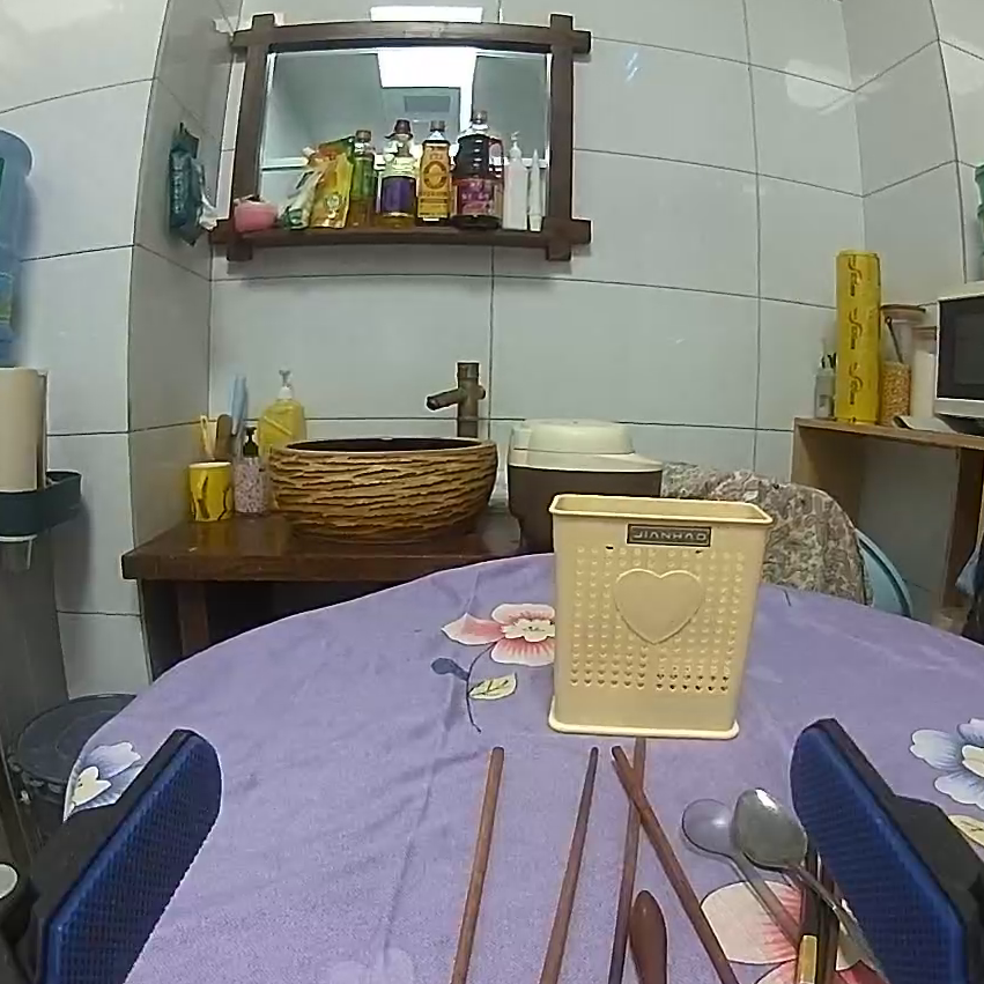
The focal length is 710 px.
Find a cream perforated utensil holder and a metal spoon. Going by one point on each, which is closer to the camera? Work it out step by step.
Cream perforated utensil holder: pixel (655, 579), depth ≈ 43.9 cm
Metal spoon: pixel (770, 835), depth ≈ 31.9 cm
Comparison: 31.9 < 43.9
Closer to the camera: metal spoon
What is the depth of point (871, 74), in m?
1.28
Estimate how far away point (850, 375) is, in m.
1.30
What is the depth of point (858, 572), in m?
1.09
